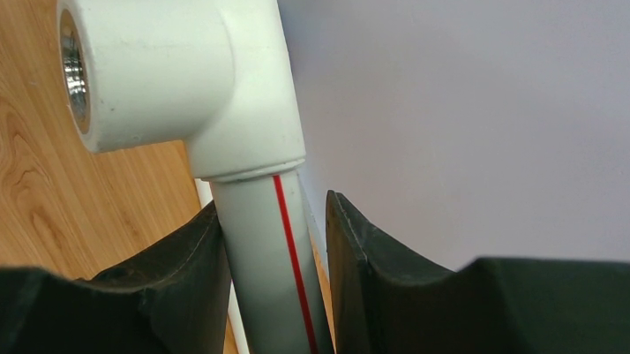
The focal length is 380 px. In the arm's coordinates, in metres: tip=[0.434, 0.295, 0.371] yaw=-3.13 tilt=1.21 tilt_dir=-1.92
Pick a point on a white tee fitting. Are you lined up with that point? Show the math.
White tee fitting: pixel (176, 57)
Going straight down, the gripper lands at: (58, 221)
Offset right in the picture ~ -0.061 m (measured parallel to the ground, though from here the point appears right of the landing spot)
Offset up in the picture ~ 0.027 m
Picture right, in the arm's axes = (cos(yaw), sin(yaw)) = (cos(-3.13), sin(-3.13)) = (-1.000, -0.012)
Picture up, in the arm's axes = (-sin(yaw), cos(yaw)) = (0.012, -1.000)
Move = offset right * picture right + offset up * picture up = -0.061 * (-1.000, -0.012) + 0.027 * (0.012, -1.000) = (0.061, -0.026) m
Target = tip + move = (0.434, 0.295) + (0.061, -0.026) = (0.495, 0.269) m
Length of the move = sqrt(0.061**2 + (-0.026)**2) = 0.066 m
Lined up (within 0.02 m)? 0.066 >= 0.02, so no
